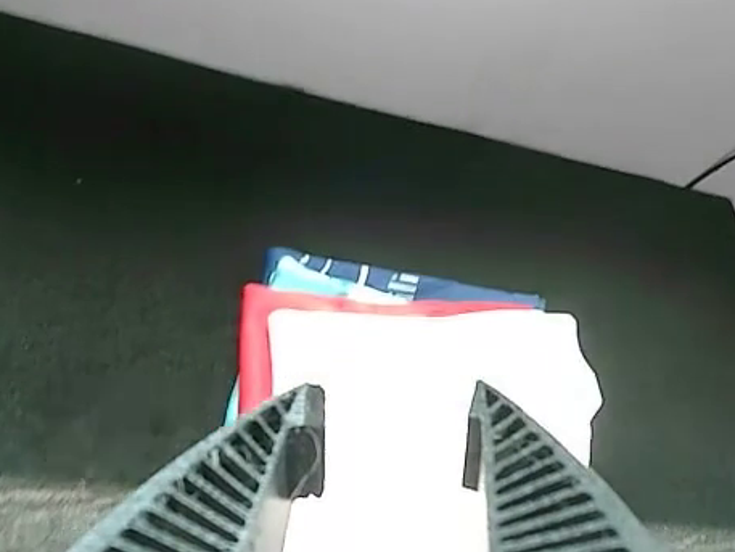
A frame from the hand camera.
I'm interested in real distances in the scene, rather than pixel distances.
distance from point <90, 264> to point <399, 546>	24 cm
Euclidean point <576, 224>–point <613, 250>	4 cm
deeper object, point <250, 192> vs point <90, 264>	point <250, 192>
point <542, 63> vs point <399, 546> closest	point <399, 546>
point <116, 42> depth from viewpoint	52 cm
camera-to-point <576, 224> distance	59 cm
